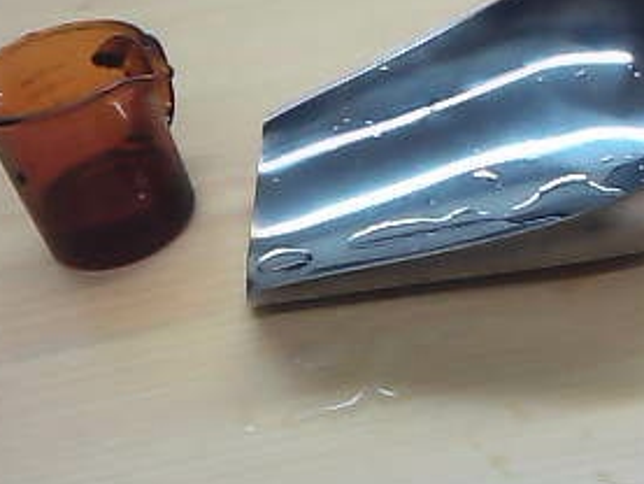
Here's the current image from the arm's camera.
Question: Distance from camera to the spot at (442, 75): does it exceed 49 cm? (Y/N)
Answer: N

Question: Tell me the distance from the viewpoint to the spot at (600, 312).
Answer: About 28.4 cm

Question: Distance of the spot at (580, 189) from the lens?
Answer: About 30.9 cm

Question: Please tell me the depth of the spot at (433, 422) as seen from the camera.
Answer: About 27.1 cm

